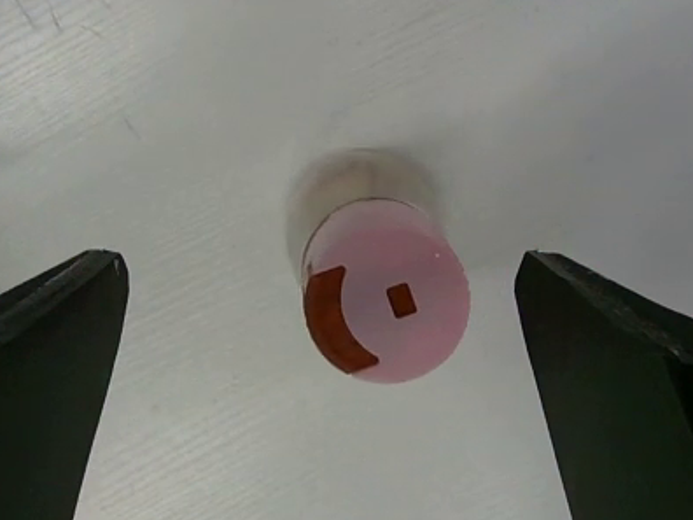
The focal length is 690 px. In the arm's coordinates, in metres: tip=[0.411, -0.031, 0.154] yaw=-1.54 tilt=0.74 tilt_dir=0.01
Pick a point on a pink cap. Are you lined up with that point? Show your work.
Pink cap: at (385, 305)
Going straight down, the gripper lands at: (318, 179)
Gap right in the image ≈ 0.019 m
Gap up in the image ≈ -0.022 m
Image right, in the arm's axes = (cos(yaw), sin(yaw)) = (cos(-1.54), sin(-1.54)) = (0.031, -1.000)
Image up, in the arm's axes = (-sin(yaw), cos(yaw)) = (1.000, 0.031)
Move = gap right × image right + gap up × image up = 0.019 × (0.031, -1.000) + (-0.022) × (1.000, 0.031) = (-0.021, -0.020) m
Goal = tip + move = (0.411, -0.031) + (-0.021, -0.020) = (0.390, -0.051) m
Length of the move = √((-0.021)² + (-0.020)²) = 0.029 m
Lined up (within 0.02 m)? 0.029 ≥ 0.02, so no
